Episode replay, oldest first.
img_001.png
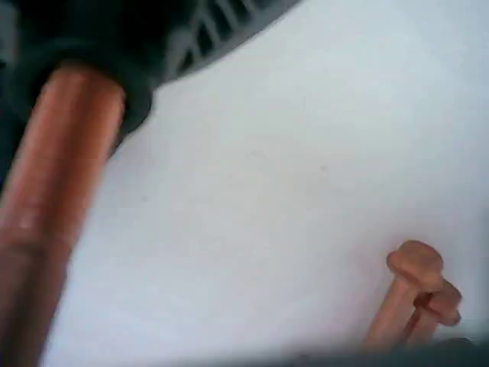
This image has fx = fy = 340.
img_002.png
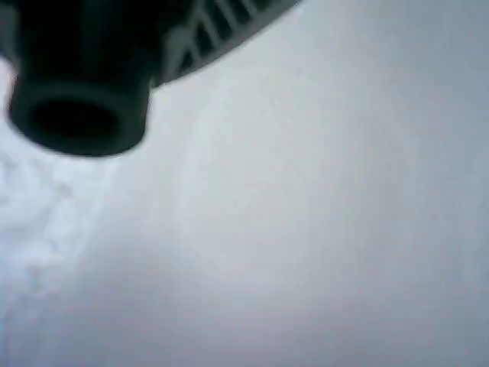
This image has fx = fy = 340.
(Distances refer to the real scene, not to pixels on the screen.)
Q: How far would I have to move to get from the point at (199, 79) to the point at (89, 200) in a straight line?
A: About 9 centimetres.
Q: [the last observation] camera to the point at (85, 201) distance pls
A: About 20 centimetres.
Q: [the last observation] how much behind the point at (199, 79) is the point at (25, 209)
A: About 3 centimetres.
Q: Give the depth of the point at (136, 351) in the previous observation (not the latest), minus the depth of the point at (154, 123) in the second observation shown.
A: -4 centimetres.
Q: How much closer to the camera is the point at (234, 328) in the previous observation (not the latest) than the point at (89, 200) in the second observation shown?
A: 5 centimetres.
